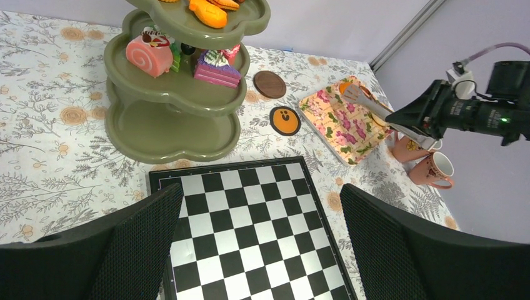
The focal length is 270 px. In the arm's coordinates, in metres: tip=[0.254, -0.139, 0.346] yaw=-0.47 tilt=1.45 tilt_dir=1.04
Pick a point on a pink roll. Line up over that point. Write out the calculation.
Pink roll: pixel (149, 57)
Going straight down, the gripper lands at: (182, 270)
Error right in the picture ≈ -0.106 m
Error up in the picture ≈ 0.250 m
Picture right, in the arm's axes = (cos(yaw), sin(yaw)) = (cos(-0.47), sin(-0.47)) = (0.892, -0.453)
Picture up, in the arm's axes = (-sin(yaw), cos(yaw)) = (0.453, 0.892)
Move = error right × picture right + error up × picture up = -0.106 × (0.892, -0.453) + 0.250 × (0.453, 0.892) = (0.019, 0.271) m
New position = tip + move = (0.254, -0.139) + (0.019, 0.271) = (0.273, 0.132) m
Distance to move = √(0.019² + 0.271²) = 0.272 m
Lined up before the move (within 0.02 m)? 0.272 ≥ 0.02, so no
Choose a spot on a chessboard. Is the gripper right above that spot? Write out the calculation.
Chessboard: pixel (254, 251)
Going straight down, the gripper lands at: (182, 270)
Error right in the picture ≈ 0.112 m
Error up in the picture ≈ 0.036 m
Picture right, in the arm's axes = (cos(yaw), sin(yaw)) = (cos(-0.47), sin(-0.47)) = (0.892, -0.453)
Picture up, in the arm's axes = (-sin(yaw), cos(yaw)) = (0.453, 0.892)
Move = error right × picture right + error up × picture up = 0.112 × (0.892, -0.453) + 0.036 × (0.453, 0.892) = (0.116, -0.019) m
New position = tip + move = (0.254, -0.139) + (0.116, -0.019) = (0.370, -0.158) m
Distance to move = √(0.116² + (-0.019)²) = 0.118 m
Lined up (within 0.02 m)? 0.118 ≥ 0.02, so no
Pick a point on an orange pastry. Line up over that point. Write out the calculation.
Orange pastry: pixel (212, 15)
Going straight down, the gripper lands at: (182, 270)
Error right in the picture ≈ -0.038 m, after correcting for the viewing angle (in raw pixels, the point is right of the landing spot)
Error up in the picture ≈ 0.252 m
Picture right, in the arm's axes = (cos(yaw), sin(yaw)) = (cos(-0.47), sin(-0.47)) = (0.892, -0.453)
Picture up, in the arm's axes = (-sin(yaw), cos(yaw)) = (0.453, 0.892)
Move = error right × picture right + error up × picture up = -0.038 × (0.892, -0.453) + 0.252 × (0.453, 0.892) = (0.080, 0.242) m
New position = tip + move = (0.254, -0.139) + (0.080, 0.242) = (0.334, 0.103) m
Distance to move = √(0.080² + 0.242²) = 0.255 m
Lined up before the move (within 0.02 m)? 0.255 ≥ 0.02, so no
